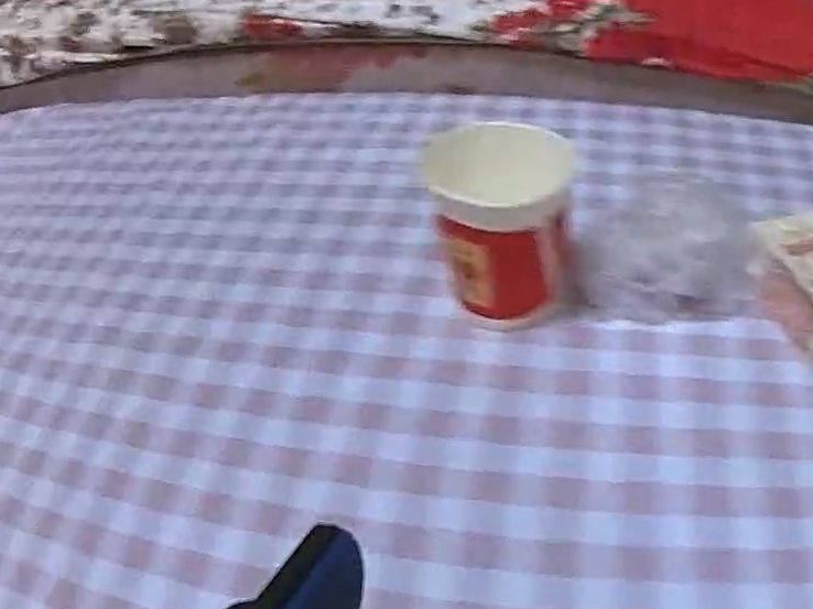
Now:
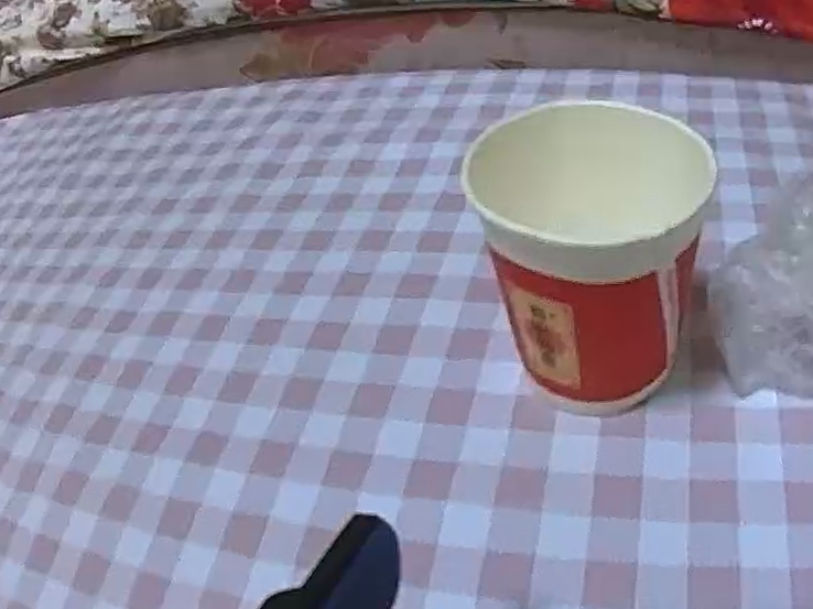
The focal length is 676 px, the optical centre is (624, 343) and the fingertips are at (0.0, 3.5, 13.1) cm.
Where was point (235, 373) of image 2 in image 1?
[229, 341]
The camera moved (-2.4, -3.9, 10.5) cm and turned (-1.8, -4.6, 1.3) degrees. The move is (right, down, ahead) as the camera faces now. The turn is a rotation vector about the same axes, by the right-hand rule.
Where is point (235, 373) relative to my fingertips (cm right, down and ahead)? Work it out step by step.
Match in image 1: (229, 341)
Lens distortion: too large to triangulate
Depth by eye: about 22.9 cm
Right of the camera: about -15.0 cm
Down from the camera: about 1.2 cm
Offset = (right, down, depth) - fingertips = (-15.0, 1.2, 22.9) - (0.0, 3.5, 13.1) = (-15.0, -2.3, 9.8) cm
Between the fingers? no
